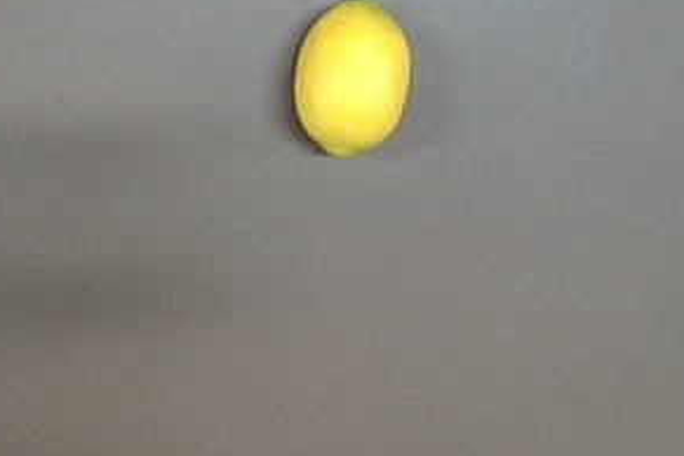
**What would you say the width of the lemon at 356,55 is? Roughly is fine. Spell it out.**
Seventy-four millimetres

